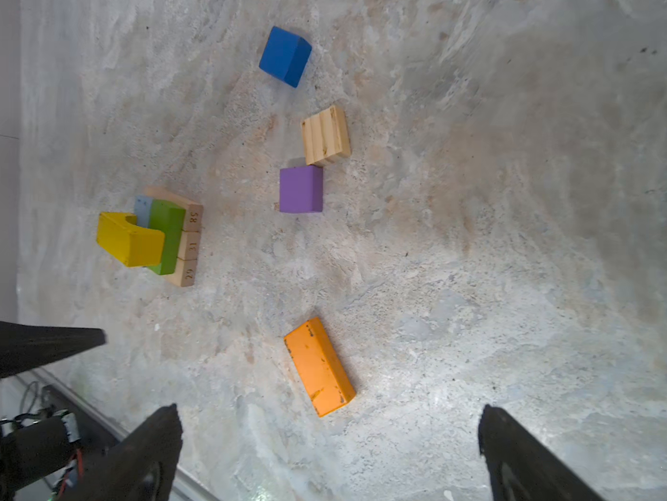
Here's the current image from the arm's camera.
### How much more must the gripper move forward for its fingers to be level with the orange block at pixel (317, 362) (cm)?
10.5 cm.

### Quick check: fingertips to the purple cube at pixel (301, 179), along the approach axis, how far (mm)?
161 mm.

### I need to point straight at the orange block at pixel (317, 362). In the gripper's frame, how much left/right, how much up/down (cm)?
Left: 0.5 cm; down: 8.3 cm.

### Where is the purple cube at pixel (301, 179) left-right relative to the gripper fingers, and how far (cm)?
Left: 1.6 cm.

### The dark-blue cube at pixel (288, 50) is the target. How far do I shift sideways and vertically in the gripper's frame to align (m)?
Left: 0.025 m; up: 0.100 m.

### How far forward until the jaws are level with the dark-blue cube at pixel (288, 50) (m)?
0.204 m.

